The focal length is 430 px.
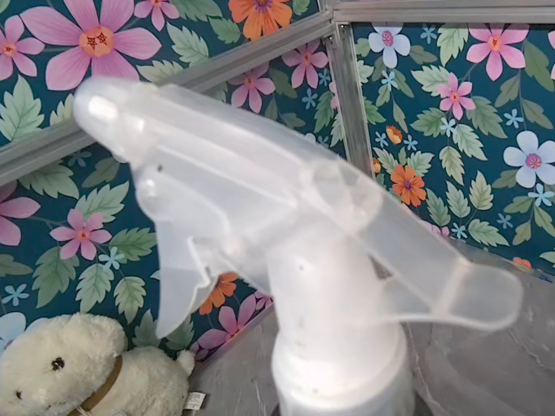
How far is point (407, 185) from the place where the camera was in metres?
0.812

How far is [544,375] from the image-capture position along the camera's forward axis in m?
0.516

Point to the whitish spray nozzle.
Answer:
[301,221]

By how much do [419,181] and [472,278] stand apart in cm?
74.2

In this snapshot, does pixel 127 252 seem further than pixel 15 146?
Yes

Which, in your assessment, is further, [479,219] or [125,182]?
[479,219]

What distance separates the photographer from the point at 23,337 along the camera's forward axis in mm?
577

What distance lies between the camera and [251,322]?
2.479 feet

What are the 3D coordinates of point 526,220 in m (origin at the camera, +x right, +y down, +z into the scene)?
(0.403, 0.018, 0.640)

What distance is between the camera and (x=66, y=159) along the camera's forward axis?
0.572 m

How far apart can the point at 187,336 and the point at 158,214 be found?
0.683 m

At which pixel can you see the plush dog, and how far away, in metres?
(96, 379), 0.565 metres

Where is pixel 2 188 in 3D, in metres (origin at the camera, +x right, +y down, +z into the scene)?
(-0.309, -0.020, 0.539)

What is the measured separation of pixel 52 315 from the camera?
0.608 metres

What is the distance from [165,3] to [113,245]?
0.313 metres

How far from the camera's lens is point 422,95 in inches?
27.30

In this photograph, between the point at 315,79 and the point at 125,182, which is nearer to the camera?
the point at 125,182

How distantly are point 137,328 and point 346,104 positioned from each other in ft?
1.677

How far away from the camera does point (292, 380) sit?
7.5cm
